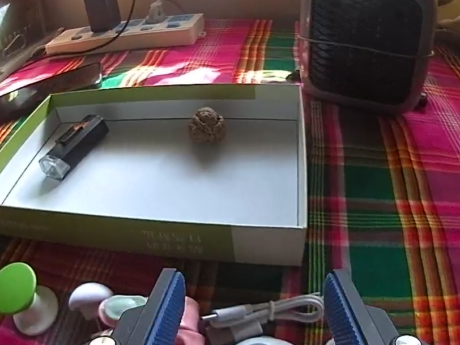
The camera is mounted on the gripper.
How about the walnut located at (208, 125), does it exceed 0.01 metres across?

Yes

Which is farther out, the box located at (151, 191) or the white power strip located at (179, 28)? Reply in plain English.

Of the box located at (151, 191) and the white power strip located at (179, 28), the one farther from the camera is the white power strip.

